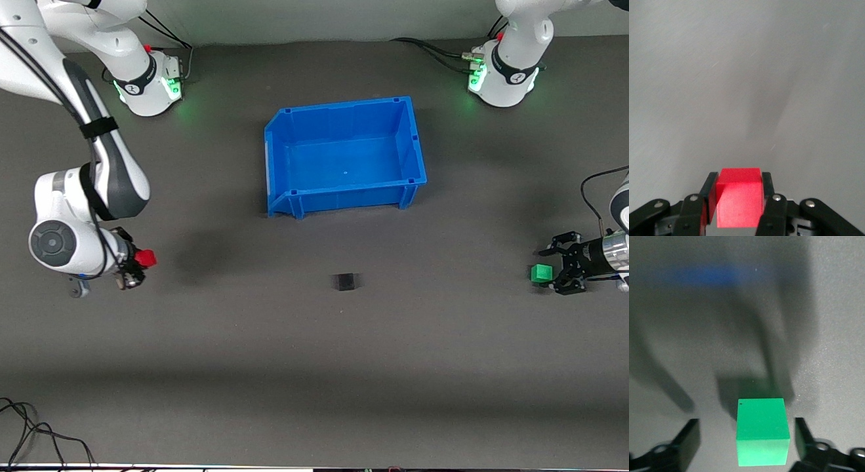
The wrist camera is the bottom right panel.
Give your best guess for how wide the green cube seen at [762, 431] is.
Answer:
About 3.3 centimetres
